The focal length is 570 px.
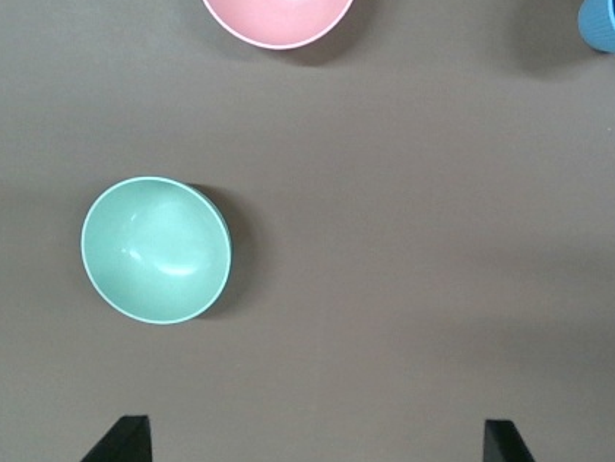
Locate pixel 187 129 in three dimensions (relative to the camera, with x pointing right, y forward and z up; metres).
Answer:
(-0.111, 0.541, 0.095)

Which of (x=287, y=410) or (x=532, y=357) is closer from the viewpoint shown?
(x=532, y=357)

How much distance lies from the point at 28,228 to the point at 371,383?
1.229 ft

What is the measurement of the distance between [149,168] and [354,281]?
0.733 ft

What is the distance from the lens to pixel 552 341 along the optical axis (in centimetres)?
53.2

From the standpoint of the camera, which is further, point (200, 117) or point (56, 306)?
point (56, 306)

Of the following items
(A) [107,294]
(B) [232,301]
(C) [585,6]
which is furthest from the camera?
(B) [232,301]

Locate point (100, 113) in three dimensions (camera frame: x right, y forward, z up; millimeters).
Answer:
(-194, 550, 111)

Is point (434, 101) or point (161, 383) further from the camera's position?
point (161, 383)

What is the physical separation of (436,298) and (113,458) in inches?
17.38

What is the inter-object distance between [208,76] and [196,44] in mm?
30

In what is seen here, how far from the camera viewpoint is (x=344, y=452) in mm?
587

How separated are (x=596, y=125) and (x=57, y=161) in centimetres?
50.7

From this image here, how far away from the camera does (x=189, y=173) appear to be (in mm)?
550

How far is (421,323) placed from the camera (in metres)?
0.547

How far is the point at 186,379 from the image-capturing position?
0.595 metres

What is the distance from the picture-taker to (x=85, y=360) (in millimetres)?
607

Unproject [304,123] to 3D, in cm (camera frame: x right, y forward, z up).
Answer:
(-0.2, 52.4, 9.9)

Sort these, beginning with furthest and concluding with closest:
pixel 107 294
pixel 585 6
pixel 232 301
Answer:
pixel 232 301 → pixel 107 294 → pixel 585 6

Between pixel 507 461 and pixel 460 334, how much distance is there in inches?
17.25

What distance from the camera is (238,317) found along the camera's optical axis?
57.4 cm

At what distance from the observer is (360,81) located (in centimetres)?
50.9

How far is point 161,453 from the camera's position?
61.7 cm
